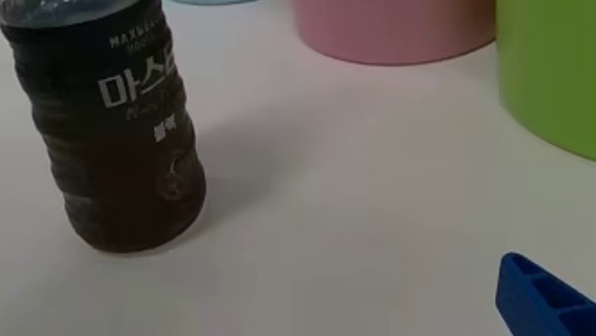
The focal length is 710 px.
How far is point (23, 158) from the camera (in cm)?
41.7
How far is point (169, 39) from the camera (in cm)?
30.3
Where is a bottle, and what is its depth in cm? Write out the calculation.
Location: (107, 50)
Edge pixels: (16, 60), (165, 22)
Apparent size = √((165 − 16)² + (60 − 22)²) = 154 px
Real size ≈ 6.2 cm
Depth = focal length × real size ÷ apparent size = 710 × 6.2 ÷ 154 = 28.6 cm
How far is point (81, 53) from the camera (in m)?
0.271
